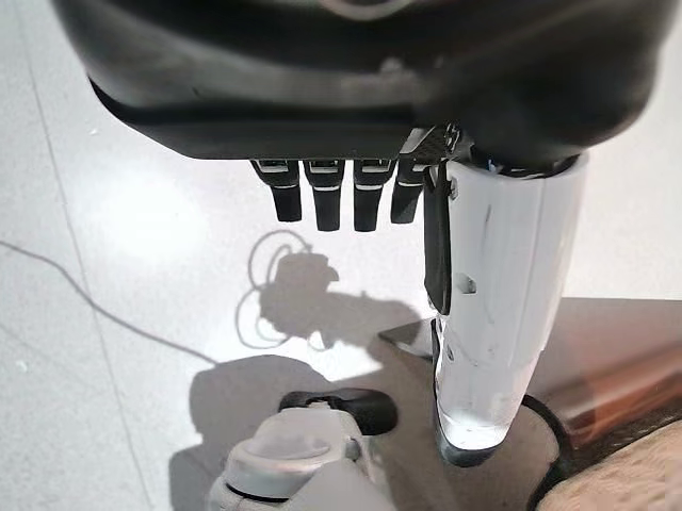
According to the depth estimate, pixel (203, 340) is 21 inches from the camera.
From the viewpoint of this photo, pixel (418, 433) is 22 inches away.
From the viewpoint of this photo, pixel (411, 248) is 24 inches away.
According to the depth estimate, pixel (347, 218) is 24 inches from the camera.
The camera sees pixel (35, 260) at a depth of 20 inches.
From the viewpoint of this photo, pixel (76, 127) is 23 inches away.
